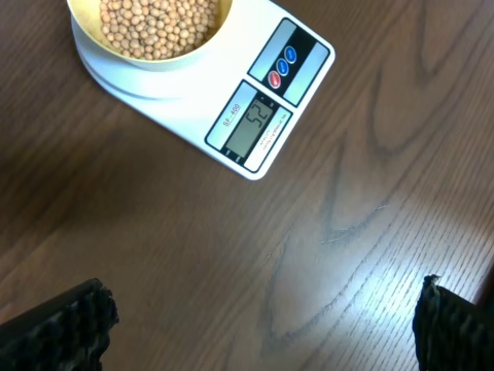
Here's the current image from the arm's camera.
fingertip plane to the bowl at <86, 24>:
0.20 m
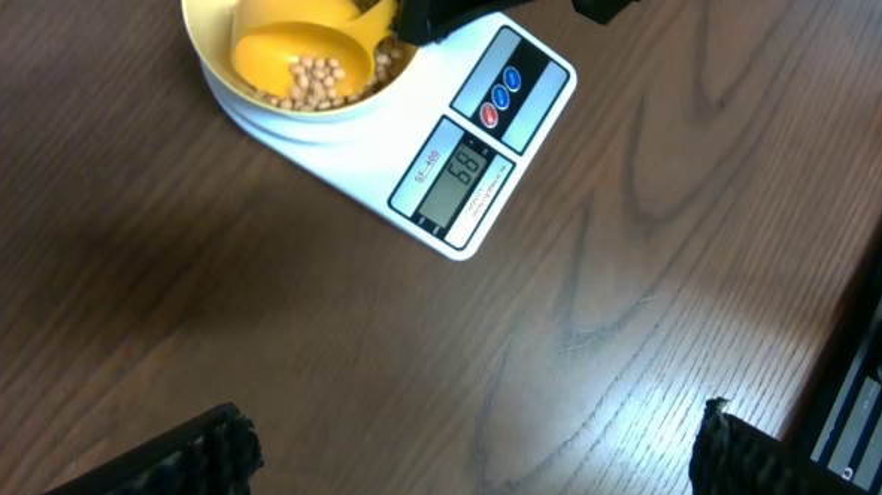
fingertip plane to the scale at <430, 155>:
0.23 m
